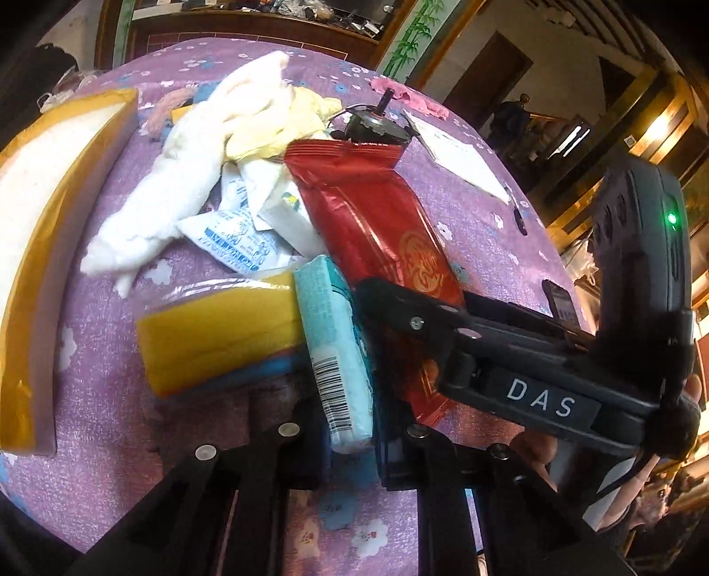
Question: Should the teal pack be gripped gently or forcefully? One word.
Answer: Gently

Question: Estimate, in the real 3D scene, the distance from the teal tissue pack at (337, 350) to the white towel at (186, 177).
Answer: 11.4cm

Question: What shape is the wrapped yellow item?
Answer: A rectangular block

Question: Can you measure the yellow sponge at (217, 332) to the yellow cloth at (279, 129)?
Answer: 13.0cm

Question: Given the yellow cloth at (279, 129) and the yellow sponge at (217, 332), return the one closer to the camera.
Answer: the yellow sponge

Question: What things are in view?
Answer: A red foil packet, a teal pack, a yellow sponge-like block in clear wrap, white and yellow cloths, small packets and a black gripper are on or over a flowered tablecloth.

